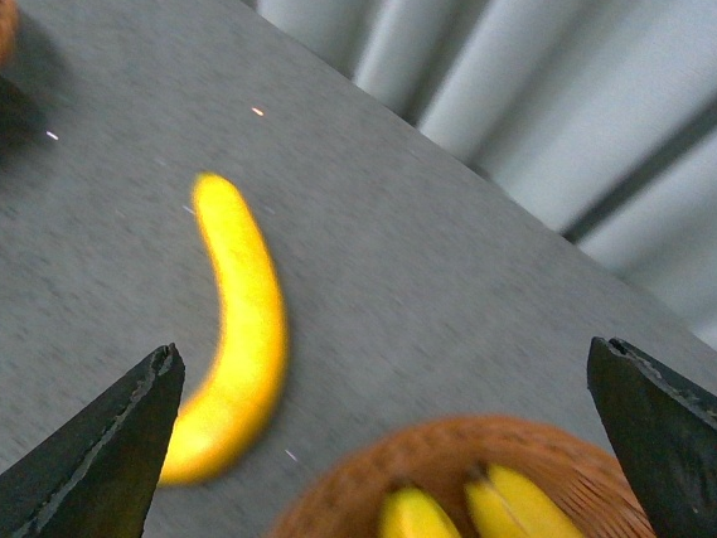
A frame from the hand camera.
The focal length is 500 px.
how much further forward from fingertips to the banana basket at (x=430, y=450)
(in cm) 7.2 cm
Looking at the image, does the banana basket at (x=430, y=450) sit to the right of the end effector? yes
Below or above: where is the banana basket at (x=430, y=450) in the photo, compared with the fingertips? below
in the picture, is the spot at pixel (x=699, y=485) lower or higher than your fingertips lower
